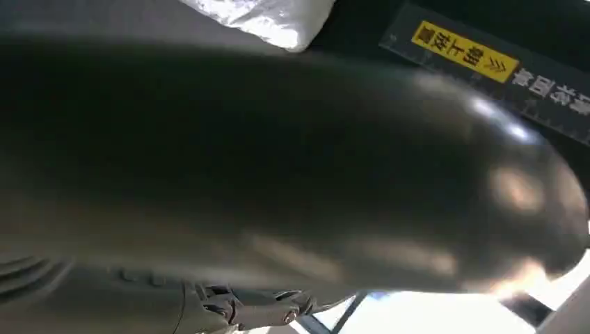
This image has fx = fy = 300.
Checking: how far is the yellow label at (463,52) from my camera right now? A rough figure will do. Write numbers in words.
Two hundred eighty-five millimetres.
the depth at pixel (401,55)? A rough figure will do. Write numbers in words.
Three hundred ten millimetres.
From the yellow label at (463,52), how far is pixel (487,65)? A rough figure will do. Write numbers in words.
Twenty-five millimetres.
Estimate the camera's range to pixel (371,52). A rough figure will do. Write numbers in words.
Three hundred twenty-two millimetres.
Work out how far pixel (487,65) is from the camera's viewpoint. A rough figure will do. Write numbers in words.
Two hundred seventy-six millimetres.
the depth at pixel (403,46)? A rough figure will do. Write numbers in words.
Three hundred nine millimetres.
